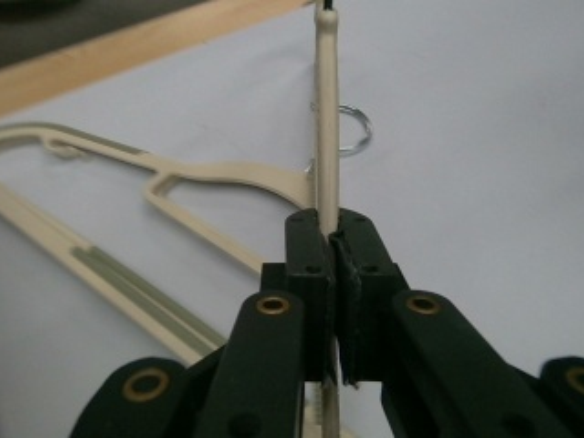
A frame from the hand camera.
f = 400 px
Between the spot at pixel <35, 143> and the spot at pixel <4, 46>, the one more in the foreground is the spot at pixel <35, 143>.
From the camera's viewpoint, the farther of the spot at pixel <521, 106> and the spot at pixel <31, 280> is the spot at pixel <521, 106>.
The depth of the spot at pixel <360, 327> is 80 millimeters.
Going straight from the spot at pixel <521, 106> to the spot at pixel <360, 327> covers 311 millimeters.
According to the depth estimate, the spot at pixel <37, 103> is 332 millimeters from the camera.
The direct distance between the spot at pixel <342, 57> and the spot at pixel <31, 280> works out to 289 millimeters.
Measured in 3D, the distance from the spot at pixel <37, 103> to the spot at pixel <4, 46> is 1409 millimeters.
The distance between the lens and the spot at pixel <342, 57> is 346 millimeters.
